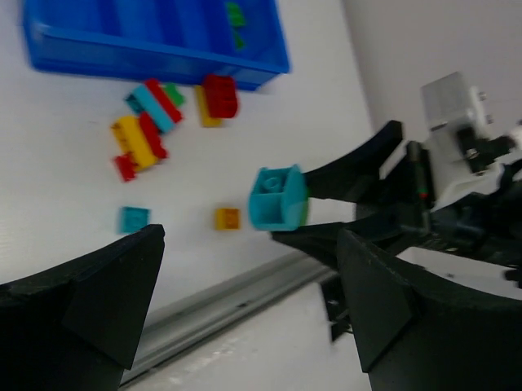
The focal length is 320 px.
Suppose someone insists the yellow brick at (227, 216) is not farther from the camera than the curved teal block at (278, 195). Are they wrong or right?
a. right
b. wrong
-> b
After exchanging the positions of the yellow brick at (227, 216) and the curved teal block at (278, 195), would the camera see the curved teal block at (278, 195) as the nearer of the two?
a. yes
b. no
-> b
